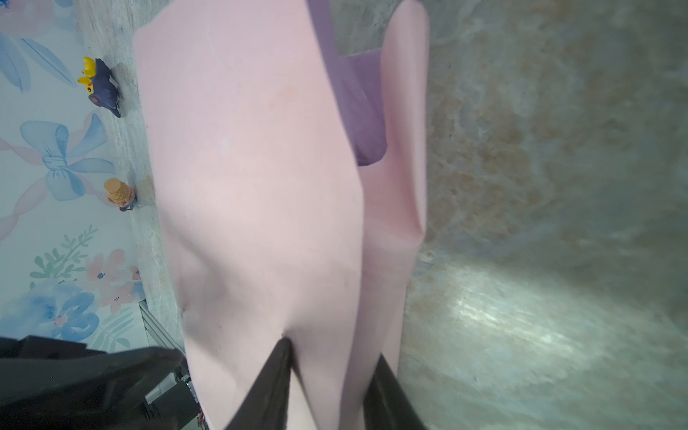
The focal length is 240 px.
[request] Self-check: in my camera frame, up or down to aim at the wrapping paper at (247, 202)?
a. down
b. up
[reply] b
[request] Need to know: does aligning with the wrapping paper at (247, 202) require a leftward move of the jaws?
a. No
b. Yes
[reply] b
